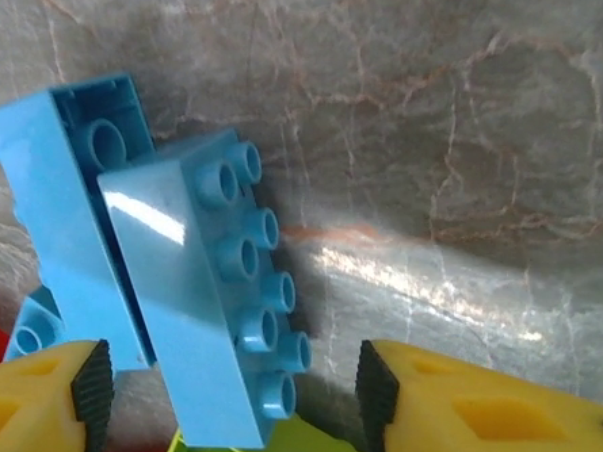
**Counting items across the picture from one side, which side, left or right, should you count from for the studded light blue brick @ (201, 278) to be counted before the tipped light blue brick @ (65, 202)?**
Right.

**If the tipped light blue brick @ (65, 202) and the studded light blue brick @ (201, 278) were swept rightward together in the camera's view, which of the tipped light blue brick @ (65, 202) or the studded light blue brick @ (201, 278) would be at the back, liable to be bumped from behind?**
The tipped light blue brick.

